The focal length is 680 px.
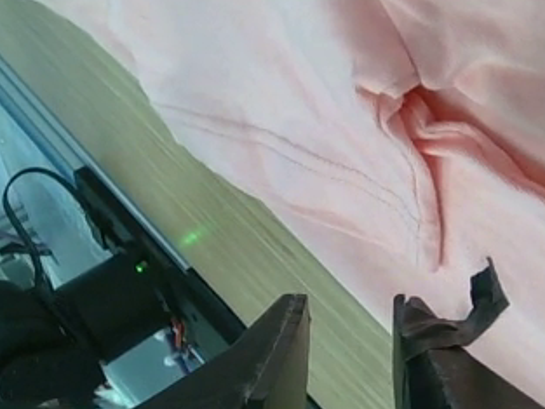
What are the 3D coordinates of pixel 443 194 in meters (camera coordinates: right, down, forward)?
(0.051, -0.003, 0.199)

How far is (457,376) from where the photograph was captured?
0.299 ft

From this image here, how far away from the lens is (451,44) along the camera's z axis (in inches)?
6.29

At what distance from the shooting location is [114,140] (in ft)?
1.452

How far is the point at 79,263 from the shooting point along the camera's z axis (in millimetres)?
673

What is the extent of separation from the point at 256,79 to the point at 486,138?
3.94 inches

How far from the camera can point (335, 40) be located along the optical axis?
0.172 meters

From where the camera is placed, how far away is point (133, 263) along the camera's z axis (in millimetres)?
472

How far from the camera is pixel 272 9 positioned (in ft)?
0.708

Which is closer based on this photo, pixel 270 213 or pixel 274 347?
pixel 274 347

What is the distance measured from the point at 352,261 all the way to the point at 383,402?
0.098m

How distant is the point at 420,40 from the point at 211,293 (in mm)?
306

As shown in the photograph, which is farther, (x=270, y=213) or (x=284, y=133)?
(x=270, y=213)

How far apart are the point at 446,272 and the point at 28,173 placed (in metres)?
0.519

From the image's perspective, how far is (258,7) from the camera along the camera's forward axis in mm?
223

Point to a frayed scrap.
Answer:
(488, 300)

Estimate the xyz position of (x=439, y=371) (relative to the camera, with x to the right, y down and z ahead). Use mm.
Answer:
(23, 23, 93)

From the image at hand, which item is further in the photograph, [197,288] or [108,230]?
[108,230]
